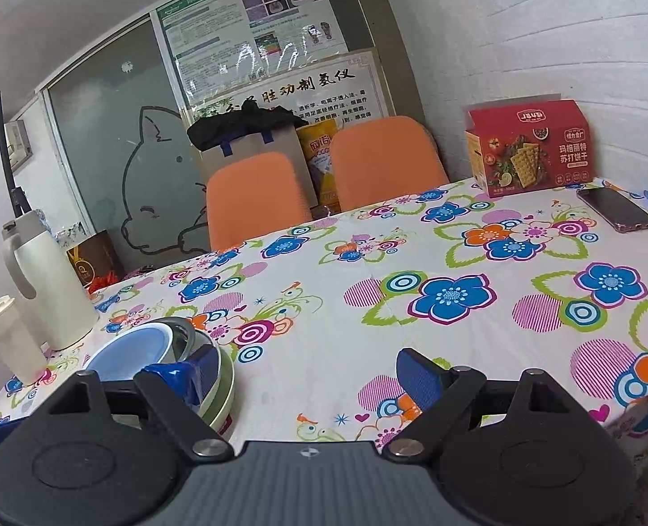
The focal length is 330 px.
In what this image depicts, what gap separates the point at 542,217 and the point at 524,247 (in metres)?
0.102

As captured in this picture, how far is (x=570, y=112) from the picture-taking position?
1.451 ft

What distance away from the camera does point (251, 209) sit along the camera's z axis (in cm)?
111.2

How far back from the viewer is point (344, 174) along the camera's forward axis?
109.7 cm

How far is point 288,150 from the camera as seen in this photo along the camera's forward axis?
4.417ft

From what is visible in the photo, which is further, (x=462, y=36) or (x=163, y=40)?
(x=163, y=40)

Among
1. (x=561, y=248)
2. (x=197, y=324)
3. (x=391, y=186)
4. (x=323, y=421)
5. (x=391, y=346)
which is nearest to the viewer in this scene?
(x=323, y=421)

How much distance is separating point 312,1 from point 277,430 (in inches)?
65.80

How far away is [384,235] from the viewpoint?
1.724 feet

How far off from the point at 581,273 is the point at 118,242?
2.094 metres

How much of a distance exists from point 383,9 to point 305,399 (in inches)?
65.06

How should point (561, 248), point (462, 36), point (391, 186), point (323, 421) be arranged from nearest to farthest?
point (323, 421), point (561, 248), point (462, 36), point (391, 186)

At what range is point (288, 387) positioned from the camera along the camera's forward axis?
28.0 cm

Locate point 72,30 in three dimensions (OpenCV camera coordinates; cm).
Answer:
(-127.0, -121.2, 101.7)

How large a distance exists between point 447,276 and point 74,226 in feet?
7.137

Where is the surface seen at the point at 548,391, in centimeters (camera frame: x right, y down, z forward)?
(6.3, 3.5, 7.2)

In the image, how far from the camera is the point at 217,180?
1.131m

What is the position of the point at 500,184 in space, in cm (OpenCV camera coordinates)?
(31.3, -14.0, 52.3)

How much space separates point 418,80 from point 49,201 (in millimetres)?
2277

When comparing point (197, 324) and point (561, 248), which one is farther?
point (197, 324)

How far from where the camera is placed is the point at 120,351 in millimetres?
303

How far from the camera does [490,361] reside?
0.770ft

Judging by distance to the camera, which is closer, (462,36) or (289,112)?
(462,36)
